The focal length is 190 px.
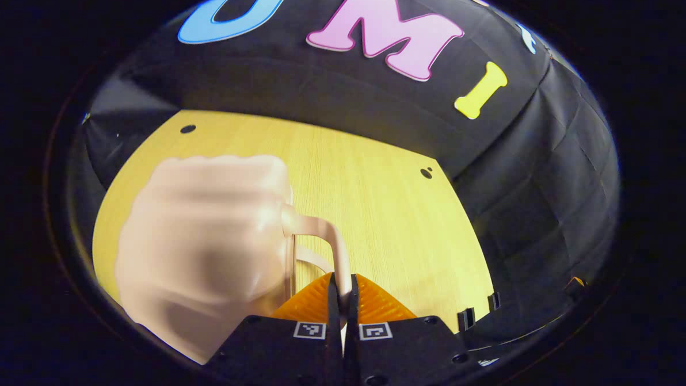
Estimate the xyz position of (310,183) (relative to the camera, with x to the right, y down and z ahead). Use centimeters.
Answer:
(-8.1, -2.6, 45.9)

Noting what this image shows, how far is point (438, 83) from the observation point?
41.0 centimetres

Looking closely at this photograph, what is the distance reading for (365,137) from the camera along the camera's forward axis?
646 millimetres

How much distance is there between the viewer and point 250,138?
492mm

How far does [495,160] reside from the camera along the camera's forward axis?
676mm

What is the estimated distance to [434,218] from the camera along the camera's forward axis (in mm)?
520

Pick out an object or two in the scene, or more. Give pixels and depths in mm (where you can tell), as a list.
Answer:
- small pale pink suitcase [201,241]
- wooden table [380,200]: 495 mm

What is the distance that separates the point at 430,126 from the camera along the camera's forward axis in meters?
0.585

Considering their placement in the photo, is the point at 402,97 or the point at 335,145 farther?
the point at 335,145

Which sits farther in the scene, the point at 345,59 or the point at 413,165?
the point at 413,165

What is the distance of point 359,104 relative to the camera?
1.664 ft

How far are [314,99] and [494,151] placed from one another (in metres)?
0.853

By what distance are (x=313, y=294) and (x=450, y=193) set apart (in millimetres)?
710

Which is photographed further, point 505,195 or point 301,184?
point 505,195

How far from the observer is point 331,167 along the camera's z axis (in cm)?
51.8

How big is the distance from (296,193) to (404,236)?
0.290 m

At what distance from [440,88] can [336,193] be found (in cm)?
48.4

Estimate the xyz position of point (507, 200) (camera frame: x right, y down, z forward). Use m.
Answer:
(0.818, 0.042, 0.650)
